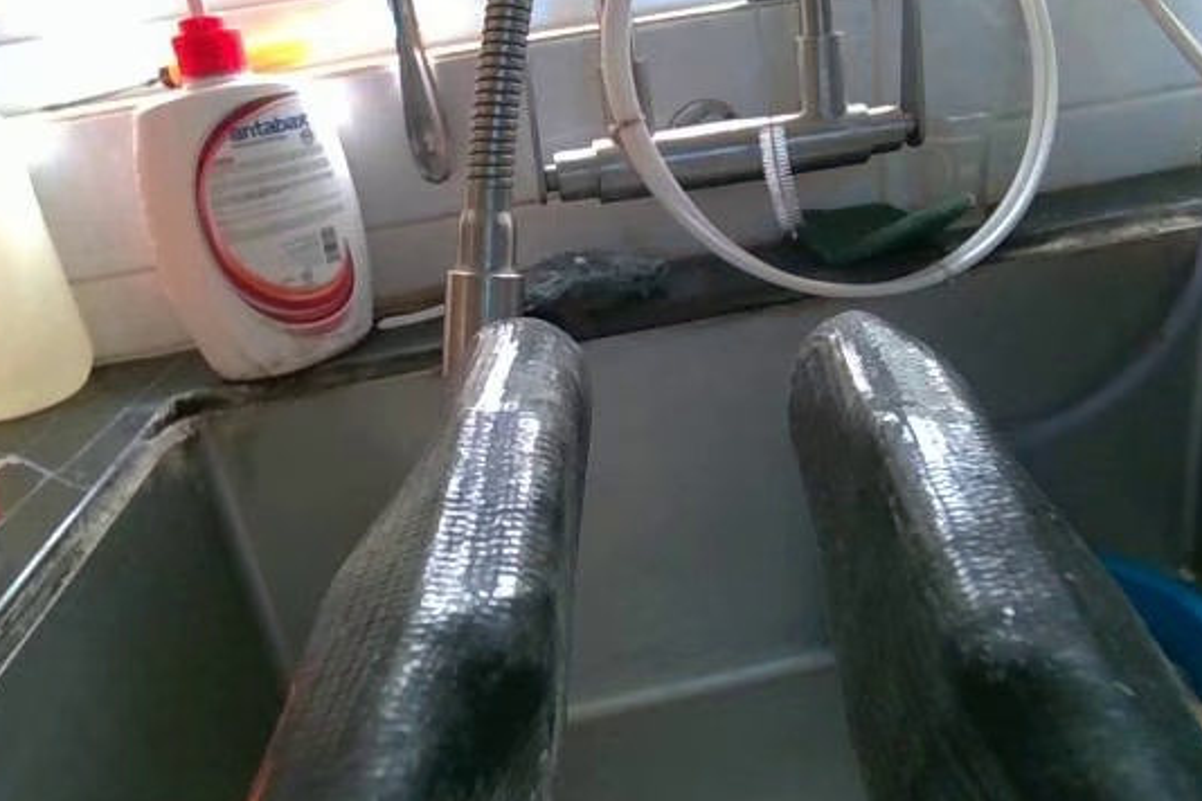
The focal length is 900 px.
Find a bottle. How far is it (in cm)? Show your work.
Location: (246, 187)
Endpoints: (140, 180), (335, 133)
Size in the image = sqrt((335 - 140)**2 + (180 - 133)**2) = 201 px
Real size ~ 8.7 cm
Distance = focal length * real size / size in the image = 900 * 8.7 / 201 = 39.0 cm
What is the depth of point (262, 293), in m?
0.406
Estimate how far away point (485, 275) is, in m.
0.266
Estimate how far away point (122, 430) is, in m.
0.394
